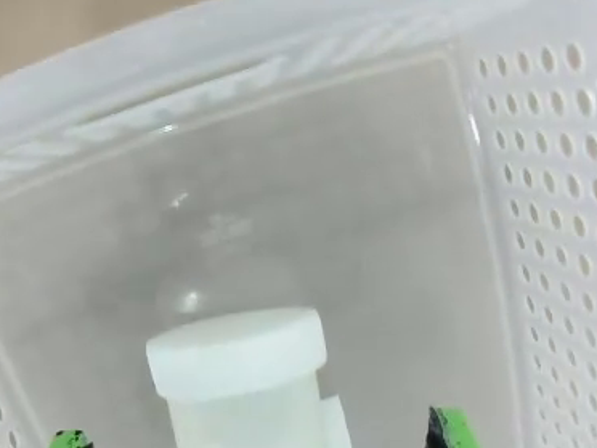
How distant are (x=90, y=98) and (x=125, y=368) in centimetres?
11.2

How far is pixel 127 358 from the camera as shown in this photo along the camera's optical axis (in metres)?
0.193

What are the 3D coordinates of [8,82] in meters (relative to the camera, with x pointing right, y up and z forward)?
(-0.057, 0.030, 0.104)

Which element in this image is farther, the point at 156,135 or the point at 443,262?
the point at 443,262

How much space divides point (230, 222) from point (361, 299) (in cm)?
5.3

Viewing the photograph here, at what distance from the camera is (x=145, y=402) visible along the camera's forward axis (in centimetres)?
19.6

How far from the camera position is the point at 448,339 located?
0.212 meters

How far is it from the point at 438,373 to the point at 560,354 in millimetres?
48

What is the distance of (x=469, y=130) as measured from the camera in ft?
0.653

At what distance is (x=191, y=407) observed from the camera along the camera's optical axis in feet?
0.486

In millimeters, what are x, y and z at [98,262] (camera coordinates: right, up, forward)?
(-66, -12, 186)

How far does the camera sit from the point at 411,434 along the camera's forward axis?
216mm

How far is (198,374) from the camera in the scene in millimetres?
145

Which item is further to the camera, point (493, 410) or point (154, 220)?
point (493, 410)

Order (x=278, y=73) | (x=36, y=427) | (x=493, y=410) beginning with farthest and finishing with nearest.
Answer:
(x=493, y=410) > (x=36, y=427) > (x=278, y=73)

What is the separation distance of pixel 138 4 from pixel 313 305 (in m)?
0.117

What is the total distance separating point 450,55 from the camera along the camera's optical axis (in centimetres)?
19.3

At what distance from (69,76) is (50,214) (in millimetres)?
85

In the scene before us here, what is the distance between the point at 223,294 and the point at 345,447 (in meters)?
0.076

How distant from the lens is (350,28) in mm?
122

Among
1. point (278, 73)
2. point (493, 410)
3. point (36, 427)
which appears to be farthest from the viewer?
point (493, 410)

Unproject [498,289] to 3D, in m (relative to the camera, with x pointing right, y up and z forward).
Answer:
(0.076, -0.023, 0.211)
